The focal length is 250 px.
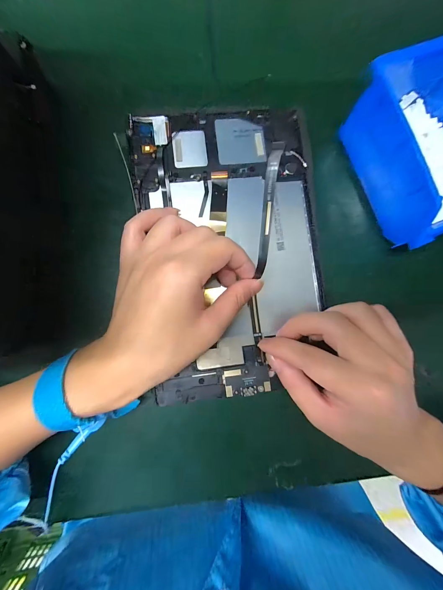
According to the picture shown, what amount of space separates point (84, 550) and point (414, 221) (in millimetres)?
404

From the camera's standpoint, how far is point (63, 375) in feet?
0.530

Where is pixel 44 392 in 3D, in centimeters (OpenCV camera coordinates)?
(-11.1, 6.1, 15.7)

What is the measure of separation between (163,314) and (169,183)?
123 millimetres

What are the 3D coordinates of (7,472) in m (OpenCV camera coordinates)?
(-0.154, 0.128, 0.181)

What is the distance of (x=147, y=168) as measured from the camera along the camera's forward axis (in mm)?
212

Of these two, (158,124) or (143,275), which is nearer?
(143,275)

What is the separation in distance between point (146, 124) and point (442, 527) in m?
0.418

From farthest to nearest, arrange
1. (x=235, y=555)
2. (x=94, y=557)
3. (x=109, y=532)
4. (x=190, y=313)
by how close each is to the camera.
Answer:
1. (x=109, y=532)
2. (x=94, y=557)
3. (x=235, y=555)
4. (x=190, y=313)

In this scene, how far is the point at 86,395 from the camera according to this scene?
0.510 ft

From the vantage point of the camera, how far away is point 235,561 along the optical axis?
0.193 metres

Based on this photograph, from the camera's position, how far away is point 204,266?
15.6cm

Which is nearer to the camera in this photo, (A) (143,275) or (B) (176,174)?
(A) (143,275)

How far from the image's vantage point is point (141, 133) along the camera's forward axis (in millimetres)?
213

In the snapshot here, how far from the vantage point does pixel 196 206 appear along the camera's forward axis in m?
0.214

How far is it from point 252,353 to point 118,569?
20.5 centimetres

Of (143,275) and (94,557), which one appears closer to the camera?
(143,275)

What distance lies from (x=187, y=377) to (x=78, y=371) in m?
0.079

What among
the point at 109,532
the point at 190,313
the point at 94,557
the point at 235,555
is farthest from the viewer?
the point at 109,532

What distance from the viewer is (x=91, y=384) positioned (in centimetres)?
15.7

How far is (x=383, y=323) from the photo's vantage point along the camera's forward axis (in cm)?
17.8

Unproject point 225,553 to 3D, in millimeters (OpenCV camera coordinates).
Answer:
(3, 199, 193)

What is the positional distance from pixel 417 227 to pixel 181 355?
214 mm
